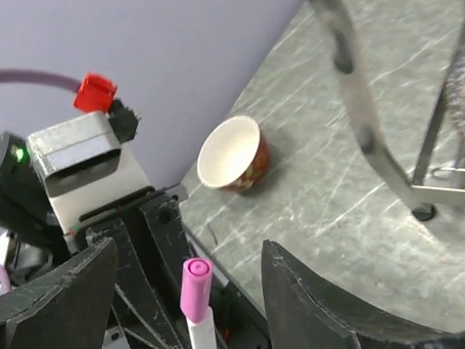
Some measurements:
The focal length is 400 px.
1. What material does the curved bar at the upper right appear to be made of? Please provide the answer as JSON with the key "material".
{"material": "metal"}
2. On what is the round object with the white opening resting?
On the grey, speckled surface
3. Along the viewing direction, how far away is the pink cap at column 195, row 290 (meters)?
0.166
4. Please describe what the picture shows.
The picture shows a grey, speckled surface with a white and brown bowl or cup on it, a metal frame at the right, and dark robotic gripper parts with a pink-tipped white object in the foreground.
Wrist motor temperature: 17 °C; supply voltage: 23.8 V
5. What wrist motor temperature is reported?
17 °C
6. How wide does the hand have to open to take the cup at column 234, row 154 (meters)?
0.115
